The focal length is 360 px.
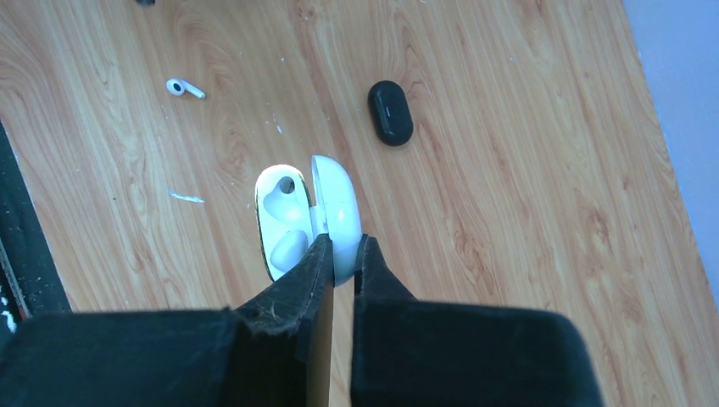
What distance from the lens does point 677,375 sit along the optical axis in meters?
0.47

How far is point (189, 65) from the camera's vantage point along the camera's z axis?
33.4cm

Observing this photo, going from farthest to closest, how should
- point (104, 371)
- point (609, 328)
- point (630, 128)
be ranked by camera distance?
point (630, 128)
point (609, 328)
point (104, 371)

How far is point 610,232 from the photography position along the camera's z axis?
45.6 centimetres

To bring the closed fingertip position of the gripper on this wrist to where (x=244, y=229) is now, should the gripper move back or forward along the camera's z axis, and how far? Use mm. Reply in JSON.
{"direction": "forward", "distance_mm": 189}

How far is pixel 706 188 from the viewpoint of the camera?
466mm

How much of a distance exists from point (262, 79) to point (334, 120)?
0.08 m

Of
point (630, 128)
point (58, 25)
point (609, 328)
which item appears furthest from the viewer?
point (630, 128)

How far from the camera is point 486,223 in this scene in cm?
40.8

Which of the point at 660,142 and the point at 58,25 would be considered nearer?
the point at 58,25

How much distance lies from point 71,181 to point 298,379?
0.34 m

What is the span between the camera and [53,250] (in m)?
0.30

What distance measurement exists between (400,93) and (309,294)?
316 millimetres

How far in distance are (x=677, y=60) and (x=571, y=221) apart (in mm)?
246

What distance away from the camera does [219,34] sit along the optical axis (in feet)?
1.12

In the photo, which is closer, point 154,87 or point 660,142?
point 154,87

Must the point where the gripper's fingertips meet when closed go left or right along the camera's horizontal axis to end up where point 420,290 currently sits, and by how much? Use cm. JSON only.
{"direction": "right", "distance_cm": 7.4}

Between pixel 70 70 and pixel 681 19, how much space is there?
0.66m

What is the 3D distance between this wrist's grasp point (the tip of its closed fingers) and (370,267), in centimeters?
4.7

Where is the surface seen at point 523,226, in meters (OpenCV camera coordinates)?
(0.195, 0.030, 0.422)

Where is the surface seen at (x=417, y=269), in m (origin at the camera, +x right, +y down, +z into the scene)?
(0.065, 0.071, 0.383)

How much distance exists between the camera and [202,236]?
0.33 m

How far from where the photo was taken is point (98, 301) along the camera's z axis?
30.3 centimetres

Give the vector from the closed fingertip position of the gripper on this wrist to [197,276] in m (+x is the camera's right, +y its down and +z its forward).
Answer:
(-0.136, 0.050, 0.176)

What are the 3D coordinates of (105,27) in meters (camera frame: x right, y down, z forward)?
(-0.220, -0.153, 0.316)

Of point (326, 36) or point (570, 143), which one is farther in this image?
point (570, 143)

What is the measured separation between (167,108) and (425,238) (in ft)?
0.92
